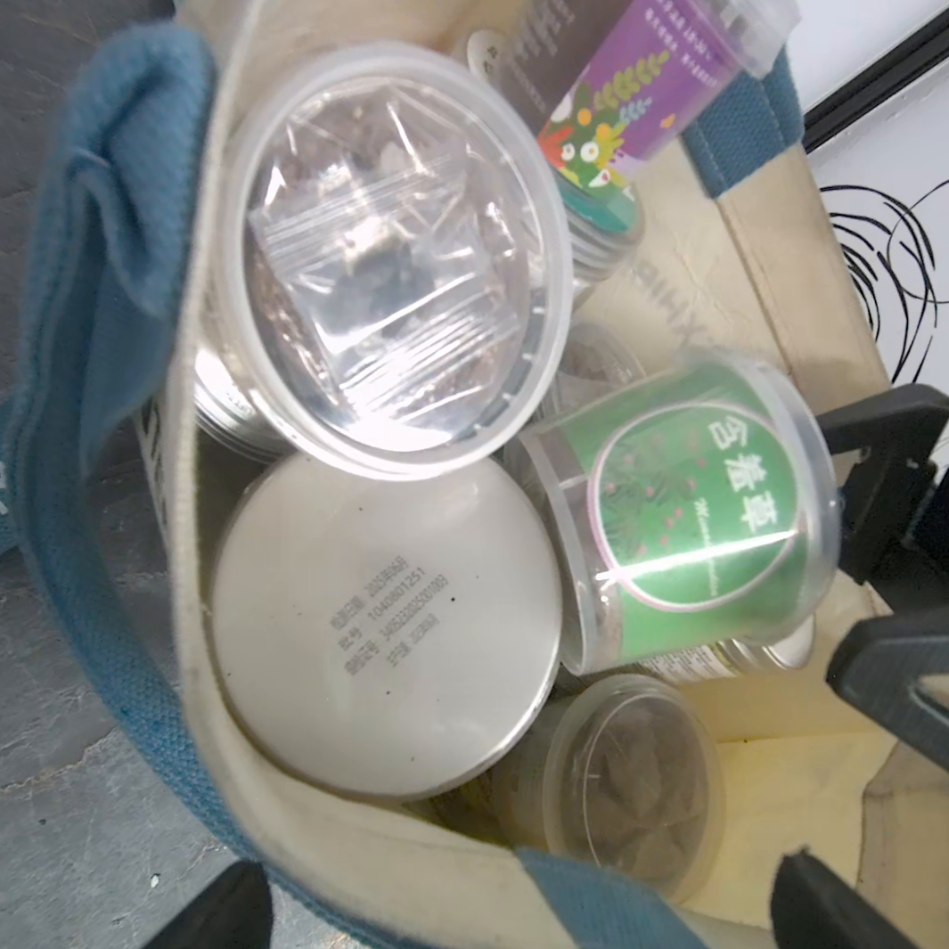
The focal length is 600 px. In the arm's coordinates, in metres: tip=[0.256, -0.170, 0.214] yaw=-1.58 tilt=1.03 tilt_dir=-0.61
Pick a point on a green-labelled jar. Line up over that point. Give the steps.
Green-labelled jar: at (685, 518)
Going straight down, the gripper lands at: (161, 797)
Gap right in the image: about 0.058 m
Gap up in the image: about 0.071 m
Image right, in the arm's axes = (cos(yaw), sin(yaw)) = (cos(-1.58), sin(-1.58)) = (-0.009, -1.000)
Image up, in the arm's axes = (-sin(yaw), cos(yaw)) = (1.000, -0.009)
Move = gap right * image right + gap up * image up = 0.058 * (-0.009, -1.000) + 0.071 * (1.000, -0.009) = (0.070, -0.059) m
New position = tip + move = (0.256, -0.170) + (0.070, -0.059) = (0.326, -0.229) m
Length of the move = sqrt(0.070^2 + (-0.059)^2) = 0.092 m
Lined up already (within 0.02 m)? 0.092 >= 0.02, so no
